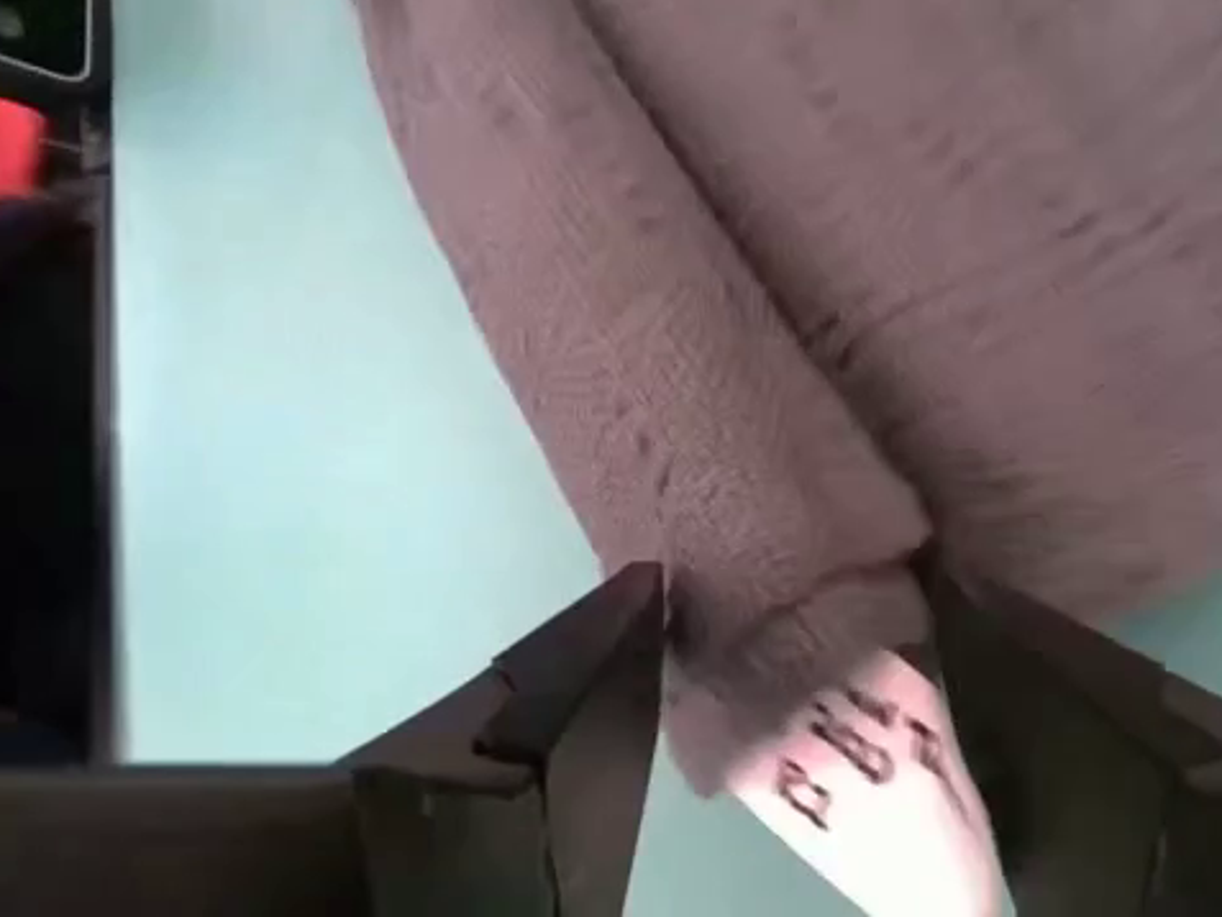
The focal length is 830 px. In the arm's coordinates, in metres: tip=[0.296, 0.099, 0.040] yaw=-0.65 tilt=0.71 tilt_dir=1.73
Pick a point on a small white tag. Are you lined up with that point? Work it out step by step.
Small white tag: pixel (859, 790)
Spot straight below the gripper: (803, 599)
Gap right in the image ~ 0.005 m
Gap up in the image ~ -0.025 m
Image right, in the arm's axes = (cos(yaw), sin(yaw)) = (cos(-0.65), sin(-0.65)) = (0.796, -0.605)
Image up, in the arm's axes = (-sin(yaw), cos(yaw)) = (0.605, 0.796)
Move = gap right * image right + gap up * image up = 0.005 * (0.796, -0.605) + (-0.025) * (0.605, 0.796) = (-0.011, -0.023) m
Goal = tip + move = (0.296, 0.099) + (-0.011, -0.023) = (0.285, 0.076) m
Length of the move = sqrt((-0.011)**2 + (-0.023)**2) = 0.025 m
Lined up (within 0.02 m)? 0.025 >= 0.02, so no
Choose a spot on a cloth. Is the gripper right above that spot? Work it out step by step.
Cloth: pixel (1128, 236)
Spot straight below the gripper: (803, 599)
Gap right in the image ~ 0.039 m
Gap up in the image ~ 0.052 m
Image right, in the arm's axes = (cos(yaw), sin(yaw)) = (cos(-0.65), sin(-0.65)) = (0.796, -0.605)
Image up, in the arm's axes = (-sin(yaw), cos(yaw)) = (0.605, 0.796)
Move = gap right * image right + gap up * image up = 0.039 * (0.796, -0.605) + 0.052 * (0.605, 0.796) = (0.063, 0.018) m
Goal = tip + move = (0.296, 0.099) + (0.063, 0.018) = (0.359, 0.117) m
Length of the move = sqrt(0.063**2 + 0.018**2) = 0.066 m
Lined up (within 0.02 m)? 0.066 >= 0.02, so no
